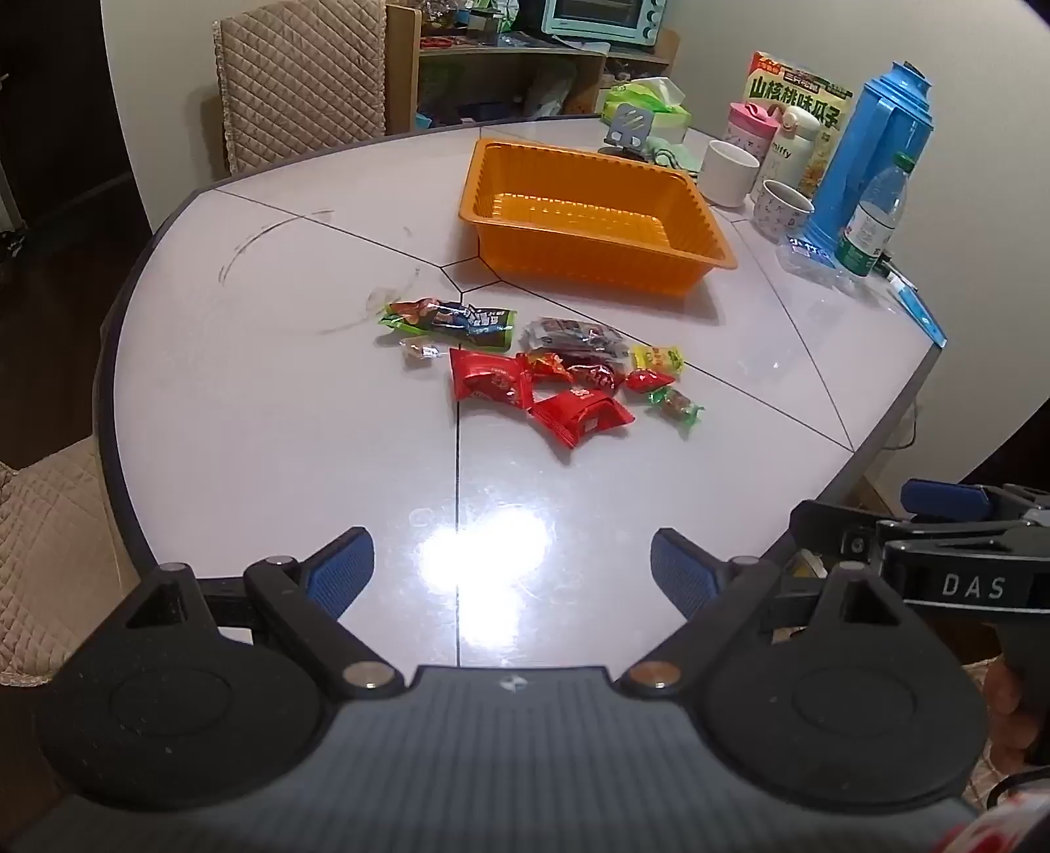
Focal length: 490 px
(1) Work out which of the red packet near (479, 374) and the orange plastic tray is closer to the camera. Tell me briefly.
Solution: Closer: the red packet
(2) Is the red packet near (479, 374)'s width under 2 cm? (yes/no)
Solution: No.
(3) Straight-line distance, the orange plastic tray near (548, 211) to the red packet near (479, 374)? Round it. Tell me briefly.
Solution: 31 cm or so.
